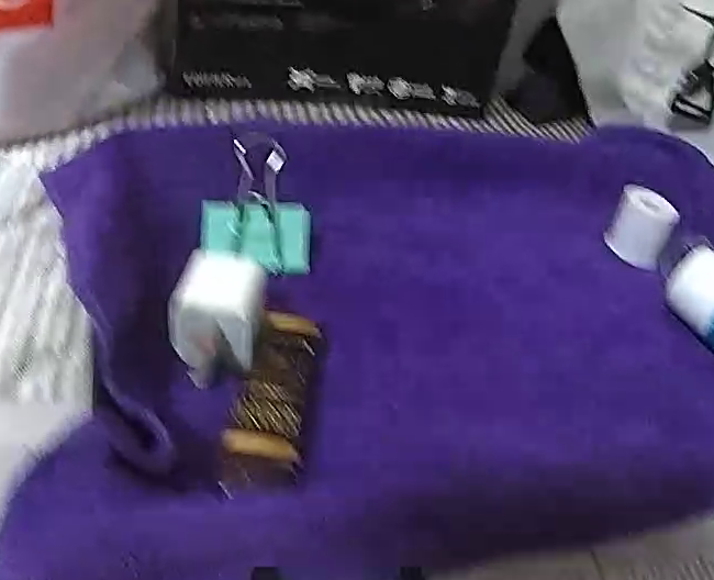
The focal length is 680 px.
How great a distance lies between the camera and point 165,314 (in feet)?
0.79

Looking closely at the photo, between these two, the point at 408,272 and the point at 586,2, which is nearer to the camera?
the point at 408,272

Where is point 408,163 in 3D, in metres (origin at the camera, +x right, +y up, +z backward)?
(0.025, 0.064, -0.332)

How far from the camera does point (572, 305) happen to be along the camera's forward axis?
0.29 meters

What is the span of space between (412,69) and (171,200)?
0.20m

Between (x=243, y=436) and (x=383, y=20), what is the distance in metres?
0.30

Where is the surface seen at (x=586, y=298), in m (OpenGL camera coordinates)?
(0.105, -0.001, -0.298)

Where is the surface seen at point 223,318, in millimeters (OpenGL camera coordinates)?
(-43, -9, -216)

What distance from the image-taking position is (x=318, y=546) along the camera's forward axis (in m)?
0.16

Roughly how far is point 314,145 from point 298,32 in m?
0.12

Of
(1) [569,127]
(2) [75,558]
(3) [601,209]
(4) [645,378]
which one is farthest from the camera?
(1) [569,127]

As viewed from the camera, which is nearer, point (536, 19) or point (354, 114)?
point (354, 114)

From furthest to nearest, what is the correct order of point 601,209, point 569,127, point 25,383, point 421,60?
point 569,127
point 421,60
point 601,209
point 25,383

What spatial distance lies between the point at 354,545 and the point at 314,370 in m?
0.08

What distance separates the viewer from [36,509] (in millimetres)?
143

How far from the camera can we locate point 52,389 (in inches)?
8.52

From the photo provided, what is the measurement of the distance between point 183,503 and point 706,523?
0.18 metres

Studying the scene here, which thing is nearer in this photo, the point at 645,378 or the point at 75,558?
the point at 75,558

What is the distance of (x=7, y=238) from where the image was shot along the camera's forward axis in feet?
0.92

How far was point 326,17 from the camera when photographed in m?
0.39

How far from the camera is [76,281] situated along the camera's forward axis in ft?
0.68

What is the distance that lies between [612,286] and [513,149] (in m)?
0.09

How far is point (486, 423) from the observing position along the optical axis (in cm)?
22.7
